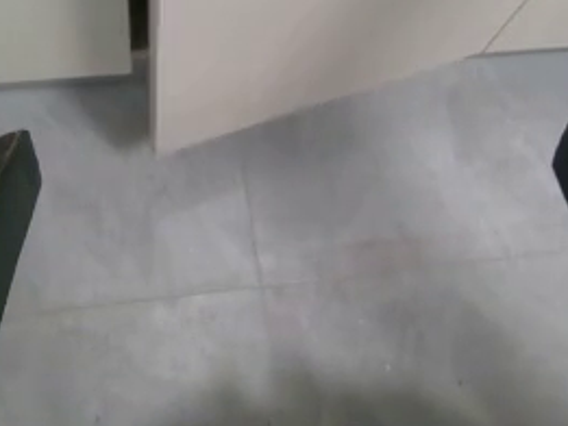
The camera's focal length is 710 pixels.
Does the camera see point <55, 48> from a shorter distance than point <277, 346>?
[a] No
[b] Yes
Answer:
[b] Yes
What's the z-distance of point <355, 188> from the camera?
[a] 475 millimeters
[b] 811 millimeters
Answer:
[b] 811 millimeters
In this picture, how far from the camera is point <112, 159>?
[a] 757 millimeters
[b] 241 millimeters
[c] 427 millimeters
[d] 1341 millimeters
Answer:
[a] 757 millimeters
